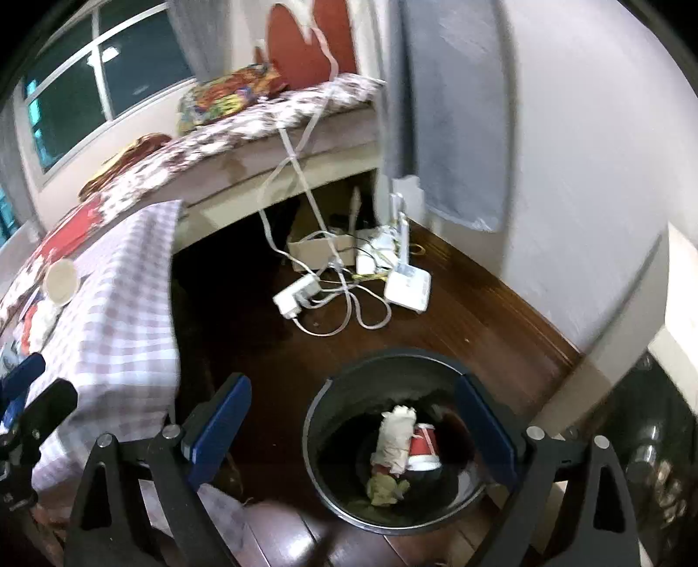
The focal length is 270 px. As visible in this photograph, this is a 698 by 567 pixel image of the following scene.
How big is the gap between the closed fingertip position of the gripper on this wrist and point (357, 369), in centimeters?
23.3

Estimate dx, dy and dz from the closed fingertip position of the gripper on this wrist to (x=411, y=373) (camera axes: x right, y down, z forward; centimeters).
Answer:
(8.7, 7.1, 25.4)

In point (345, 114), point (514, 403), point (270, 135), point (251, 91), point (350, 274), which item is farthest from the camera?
point (251, 91)

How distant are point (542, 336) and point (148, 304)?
81.0 centimetres

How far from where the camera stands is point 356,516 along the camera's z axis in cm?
22.0

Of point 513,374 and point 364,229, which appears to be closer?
point 513,374

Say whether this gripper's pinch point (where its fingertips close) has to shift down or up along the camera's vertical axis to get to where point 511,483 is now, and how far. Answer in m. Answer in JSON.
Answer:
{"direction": "down", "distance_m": 0.017}

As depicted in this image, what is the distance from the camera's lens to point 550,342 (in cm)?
53.0

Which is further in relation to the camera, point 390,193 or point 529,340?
point 390,193

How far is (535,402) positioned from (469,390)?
1.888 ft

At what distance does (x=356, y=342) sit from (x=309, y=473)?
0.426 m

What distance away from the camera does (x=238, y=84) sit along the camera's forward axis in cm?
92.5

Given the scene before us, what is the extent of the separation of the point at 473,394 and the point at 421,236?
2.716 ft

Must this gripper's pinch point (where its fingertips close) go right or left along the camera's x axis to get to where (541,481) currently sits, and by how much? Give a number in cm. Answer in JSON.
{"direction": "right", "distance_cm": 4.8}

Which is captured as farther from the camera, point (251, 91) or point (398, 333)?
point (251, 91)

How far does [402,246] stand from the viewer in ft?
2.434

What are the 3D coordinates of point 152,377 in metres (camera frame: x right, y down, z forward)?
(-0.196, 0.075, 0.201)

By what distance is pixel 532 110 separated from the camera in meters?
0.316

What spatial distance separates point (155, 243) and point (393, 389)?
50.3cm

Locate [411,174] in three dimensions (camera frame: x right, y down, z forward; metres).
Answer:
(0.135, -0.290, 0.554)

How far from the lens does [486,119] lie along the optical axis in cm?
28.8

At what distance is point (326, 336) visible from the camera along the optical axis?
2.273ft

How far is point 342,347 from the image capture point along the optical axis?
66.4 centimetres

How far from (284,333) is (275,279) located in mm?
233

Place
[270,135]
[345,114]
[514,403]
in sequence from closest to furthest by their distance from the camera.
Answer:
[514,403] → [270,135] → [345,114]

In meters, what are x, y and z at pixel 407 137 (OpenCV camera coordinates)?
(0.116, -0.340, 0.474)

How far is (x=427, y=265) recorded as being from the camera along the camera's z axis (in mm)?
818
